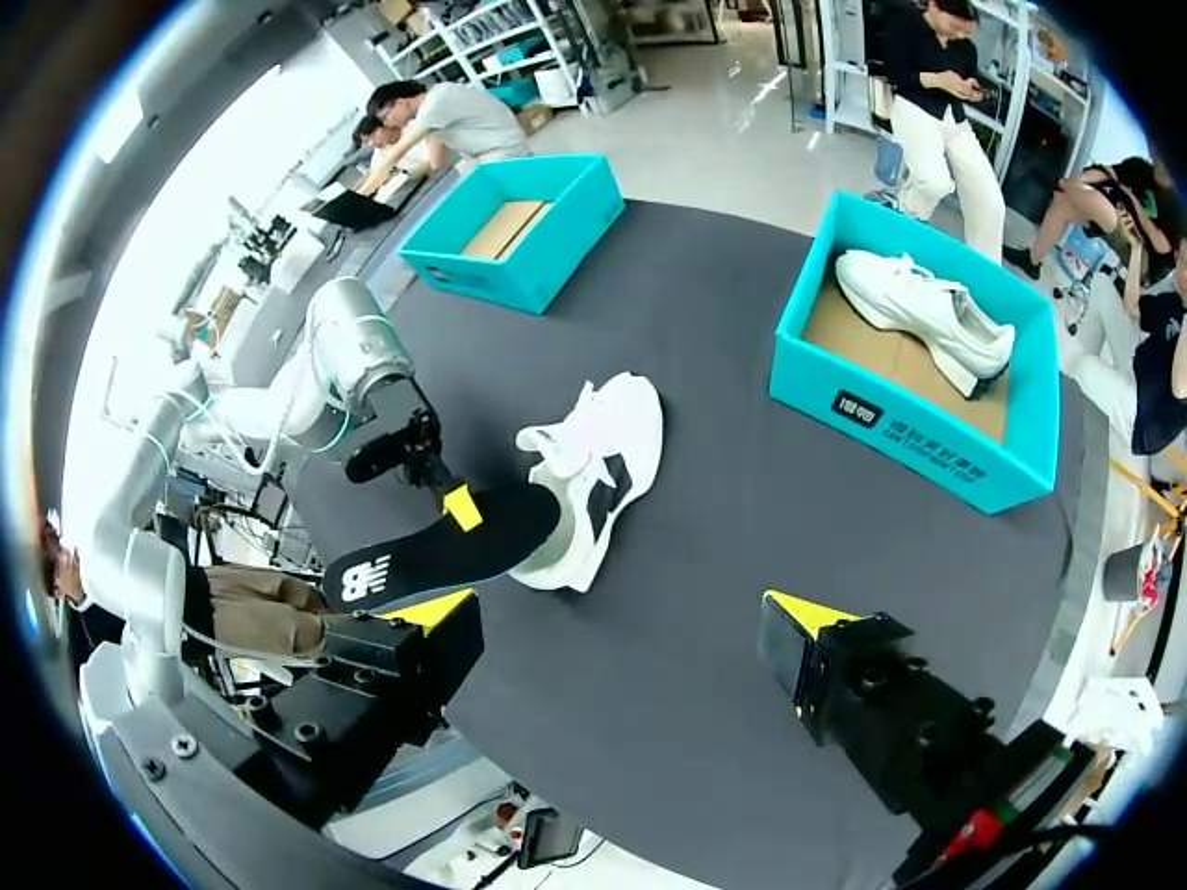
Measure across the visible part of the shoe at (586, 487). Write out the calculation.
True size ≈ 24.5 cm
Edge pixels: (581, 590), (592, 390)
Size in the image = sqrt((592 - 581)^2 + (590 - 390)^2) = 200 px
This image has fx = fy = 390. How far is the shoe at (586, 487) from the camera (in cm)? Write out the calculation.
Depth = focal length * true size / size in the image = 390 * 24.5 / 200 = 47.8 cm
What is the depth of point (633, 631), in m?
0.44
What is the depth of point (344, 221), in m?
1.04
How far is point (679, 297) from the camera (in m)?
0.56
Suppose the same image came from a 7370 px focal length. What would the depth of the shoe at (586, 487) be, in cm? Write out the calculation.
Depth = focal length * true size / size in the image = 7370 * 24.5 / 200 = 902.8 cm
